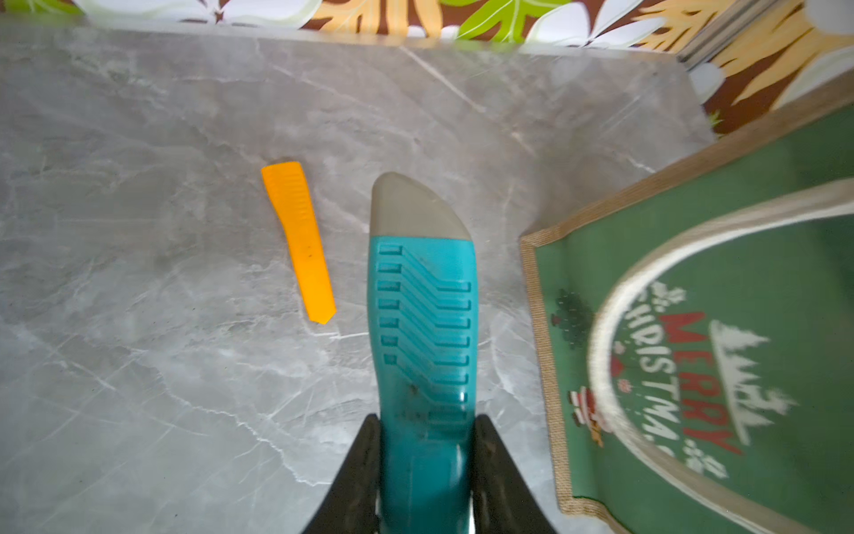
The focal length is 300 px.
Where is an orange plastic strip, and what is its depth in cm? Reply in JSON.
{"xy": [300, 240], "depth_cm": 25.9}
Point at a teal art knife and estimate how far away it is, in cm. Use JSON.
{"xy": [423, 313], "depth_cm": 8.6}
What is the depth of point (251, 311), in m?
0.249
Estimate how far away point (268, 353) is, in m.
0.245
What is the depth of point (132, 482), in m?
0.208
